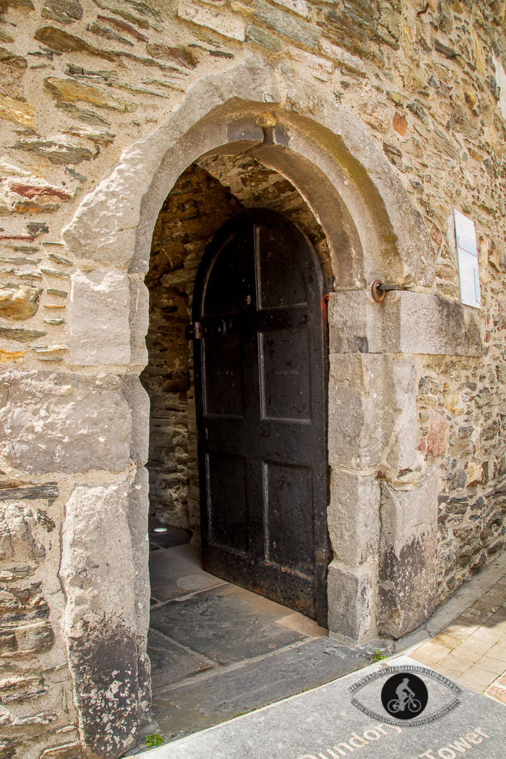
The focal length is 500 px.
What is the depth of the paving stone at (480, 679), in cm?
228.7
